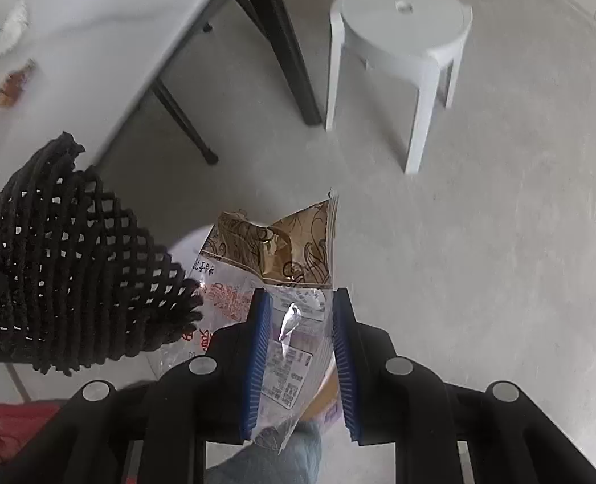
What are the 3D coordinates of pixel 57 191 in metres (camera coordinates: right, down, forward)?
(-0.096, -0.018, 0.115)

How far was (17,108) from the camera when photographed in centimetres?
24.7

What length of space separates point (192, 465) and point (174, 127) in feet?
3.85

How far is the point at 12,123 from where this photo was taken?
24.4 cm

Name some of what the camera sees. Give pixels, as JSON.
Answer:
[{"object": "mesh net", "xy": [73, 271]}, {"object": "bin", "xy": [192, 245]}]

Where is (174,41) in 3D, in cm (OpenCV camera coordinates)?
(-9.7, -15.4, 22.9)

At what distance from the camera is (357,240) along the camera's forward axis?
2.997 feet

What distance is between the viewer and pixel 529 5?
3.282ft

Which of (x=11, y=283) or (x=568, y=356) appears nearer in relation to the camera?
(x=11, y=283)

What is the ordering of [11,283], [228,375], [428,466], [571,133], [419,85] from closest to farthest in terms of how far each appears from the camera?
[428,466] → [228,375] → [11,283] → [419,85] → [571,133]

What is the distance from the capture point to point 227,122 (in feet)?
3.44

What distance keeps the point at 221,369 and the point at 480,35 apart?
139.0 cm

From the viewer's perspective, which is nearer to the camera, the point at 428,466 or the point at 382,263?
the point at 428,466

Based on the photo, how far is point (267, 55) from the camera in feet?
3.58

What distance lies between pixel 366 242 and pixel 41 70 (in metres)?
0.81

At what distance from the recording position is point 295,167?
0.98 metres

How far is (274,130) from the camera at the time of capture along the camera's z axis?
101.8 centimetres

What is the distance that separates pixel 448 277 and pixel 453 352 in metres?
0.20
